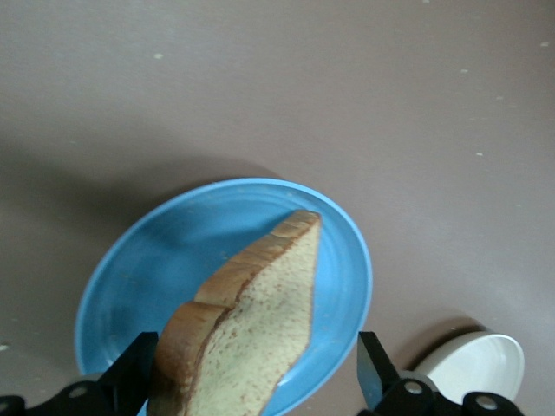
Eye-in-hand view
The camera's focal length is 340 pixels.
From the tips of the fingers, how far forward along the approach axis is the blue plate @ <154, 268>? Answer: 4.7 cm from the fingertips.
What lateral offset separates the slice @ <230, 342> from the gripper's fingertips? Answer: For the slice @ <230, 342>: 1.3 cm left.
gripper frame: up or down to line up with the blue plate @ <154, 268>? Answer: Go up.
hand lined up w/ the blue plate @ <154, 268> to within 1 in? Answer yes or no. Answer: No.
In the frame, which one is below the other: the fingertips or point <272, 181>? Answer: The fingertips appear below point <272, 181> in the frame.
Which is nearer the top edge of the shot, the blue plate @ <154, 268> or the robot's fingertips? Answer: The blue plate @ <154, 268> is nearer the top of the shot than the robot's fingertips.
